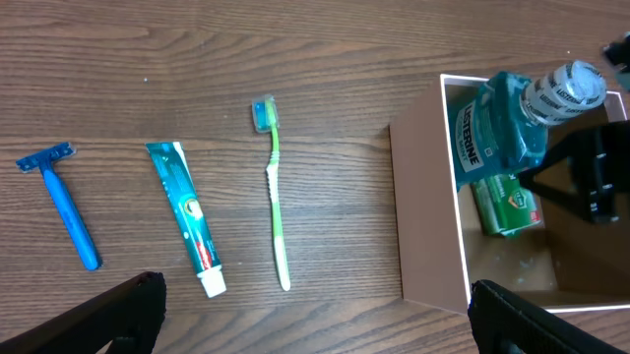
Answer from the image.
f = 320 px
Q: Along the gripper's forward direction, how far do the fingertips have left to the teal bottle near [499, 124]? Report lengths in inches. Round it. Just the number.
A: 6
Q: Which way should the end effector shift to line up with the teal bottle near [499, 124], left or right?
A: right
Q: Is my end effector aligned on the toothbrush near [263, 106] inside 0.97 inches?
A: no
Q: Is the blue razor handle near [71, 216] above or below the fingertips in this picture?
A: above
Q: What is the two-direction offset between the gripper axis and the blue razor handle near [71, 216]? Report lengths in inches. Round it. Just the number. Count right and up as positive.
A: [-8, -3]
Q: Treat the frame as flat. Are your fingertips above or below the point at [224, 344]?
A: above
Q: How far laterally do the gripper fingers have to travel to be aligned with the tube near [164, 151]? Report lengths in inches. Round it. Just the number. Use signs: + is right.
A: -5
